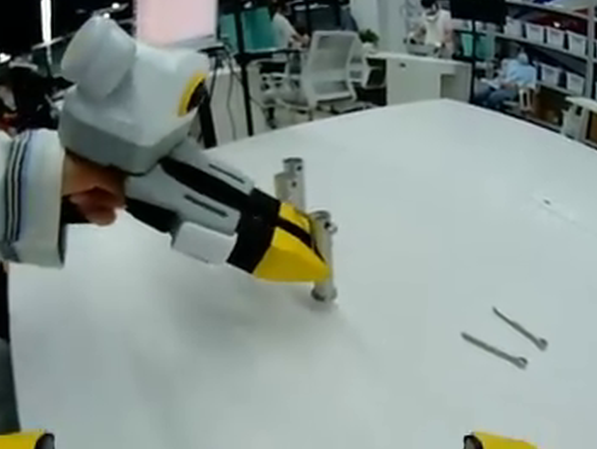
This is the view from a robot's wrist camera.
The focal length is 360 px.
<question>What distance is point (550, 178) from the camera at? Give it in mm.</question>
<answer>About 488 mm</answer>
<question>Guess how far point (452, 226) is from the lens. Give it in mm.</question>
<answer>About 350 mm</answer>
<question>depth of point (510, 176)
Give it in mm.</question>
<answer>About 478 mm</answer>
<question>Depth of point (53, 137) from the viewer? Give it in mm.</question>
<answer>About 172 mm</answer>
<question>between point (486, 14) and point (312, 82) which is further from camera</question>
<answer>Point (486, 14)</answer>
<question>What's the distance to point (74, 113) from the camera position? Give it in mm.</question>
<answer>About 153 mm</answer>
